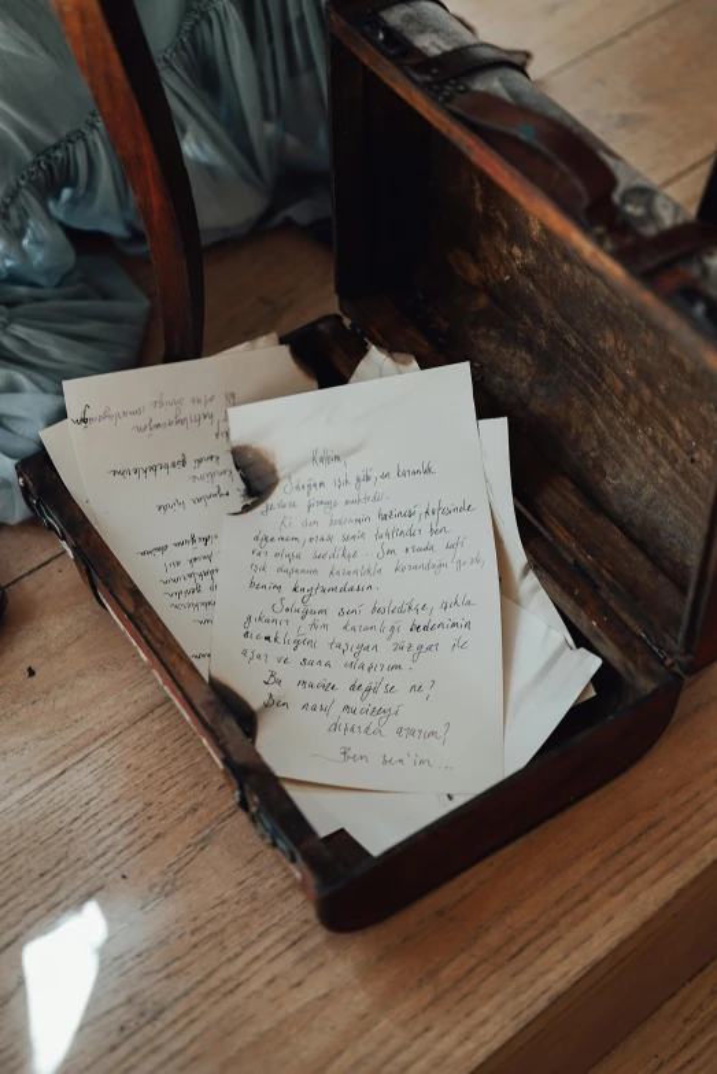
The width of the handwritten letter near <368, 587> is 18.7cm.
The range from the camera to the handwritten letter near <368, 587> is 118.7cm.
